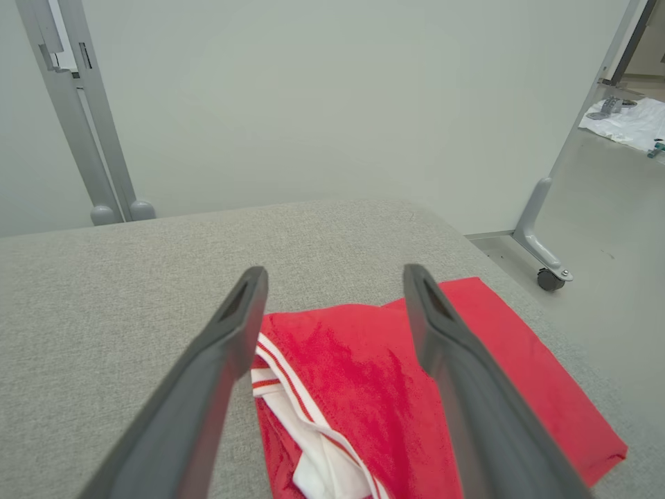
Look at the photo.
the depth at the folded garment at <365, 374>?
Options: 21.7 cm | 39.9 cm
-> 21.7 cm
What's the camera's distance to the surface at <557, 42>?
Options: 71.9 cm | 134.8 cm
-> 71.9 cm
From this vantage point, how far off is the surface at <494, 418>?
Options: 6.5 cm | 4.2 cm
-> 6.5 cm
Of the two, the surface at <104, 250> and the surface at <291, 115>, which is closest to the camera?
Options: the surface at <104, 250> | the surface at <291, 115>
-> the surface at <104, 250>
Looking at this photo, what's the depth of the surface at <59, 324>?
Options: 15.1 cm | 45.7 cm | 79.7 cm | 26.3 cm
-> 26.3 cm
